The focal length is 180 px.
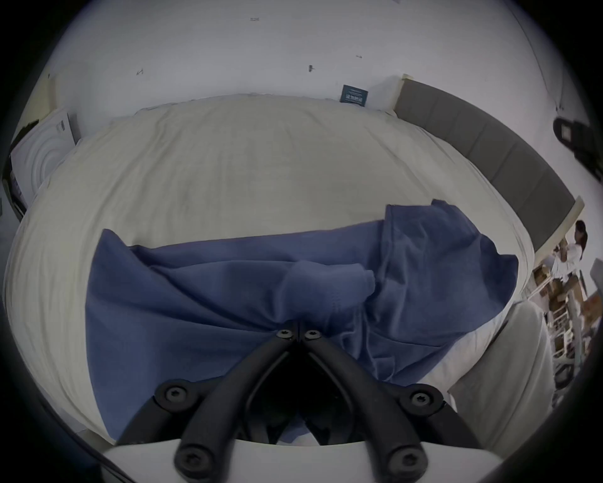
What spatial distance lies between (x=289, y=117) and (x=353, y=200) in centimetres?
32.1

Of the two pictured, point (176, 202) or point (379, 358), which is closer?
point (379, 358)

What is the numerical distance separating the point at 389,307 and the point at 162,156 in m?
0.36

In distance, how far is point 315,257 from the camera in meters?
0.15

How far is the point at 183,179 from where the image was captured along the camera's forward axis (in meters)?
0.19

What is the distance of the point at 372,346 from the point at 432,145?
2.485ft

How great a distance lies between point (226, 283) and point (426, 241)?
0.656ft

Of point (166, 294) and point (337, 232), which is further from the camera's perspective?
point (337, 232)

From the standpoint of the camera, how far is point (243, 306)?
4.64 inches

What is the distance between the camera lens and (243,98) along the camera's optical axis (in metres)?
0.54

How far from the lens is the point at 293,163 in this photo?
243 millimetres

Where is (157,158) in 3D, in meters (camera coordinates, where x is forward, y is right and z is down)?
(0.208, -0.235, -0.138)

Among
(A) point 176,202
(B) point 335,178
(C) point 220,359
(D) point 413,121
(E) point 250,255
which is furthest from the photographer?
(D) point 413,121

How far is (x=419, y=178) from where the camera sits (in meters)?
0.30

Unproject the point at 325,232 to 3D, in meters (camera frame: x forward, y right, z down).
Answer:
(0.166, 0.022, -0.009)

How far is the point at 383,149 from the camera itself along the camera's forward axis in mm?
350

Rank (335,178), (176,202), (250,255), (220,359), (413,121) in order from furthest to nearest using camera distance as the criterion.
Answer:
(413,121), (335,178), (176,202), (250,255), (220,359)

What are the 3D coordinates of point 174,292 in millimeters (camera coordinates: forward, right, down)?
(110, -96, 38)

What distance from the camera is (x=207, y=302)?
11.5cm

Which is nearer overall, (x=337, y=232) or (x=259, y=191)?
(x=337, y=232)

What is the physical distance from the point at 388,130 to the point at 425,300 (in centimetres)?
58.0

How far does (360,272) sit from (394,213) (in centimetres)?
9.8

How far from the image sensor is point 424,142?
1.651 ft
